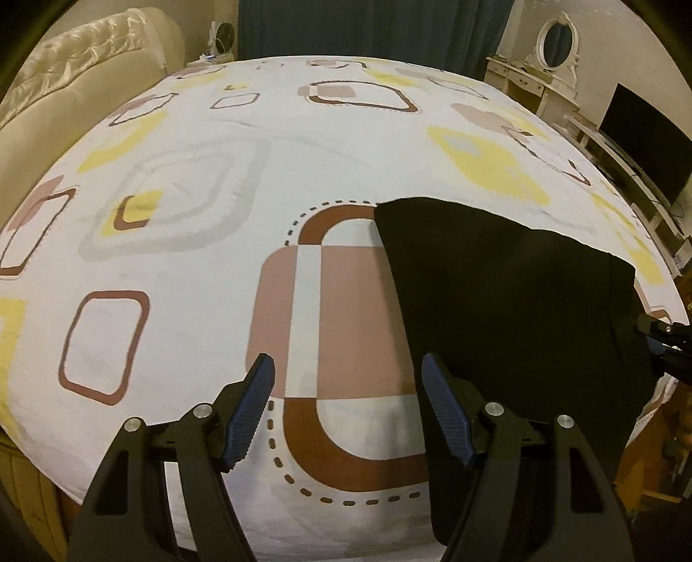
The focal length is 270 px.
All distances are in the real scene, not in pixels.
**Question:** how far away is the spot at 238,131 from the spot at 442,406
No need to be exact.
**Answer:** Approx. 0.43 m

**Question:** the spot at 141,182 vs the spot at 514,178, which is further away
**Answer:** The spot at 514,178

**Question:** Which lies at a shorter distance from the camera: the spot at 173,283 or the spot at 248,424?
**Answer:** The spot at 248,424

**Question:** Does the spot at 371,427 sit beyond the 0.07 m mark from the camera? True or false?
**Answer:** True

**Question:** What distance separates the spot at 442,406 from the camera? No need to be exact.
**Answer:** Approx. 0.09 m

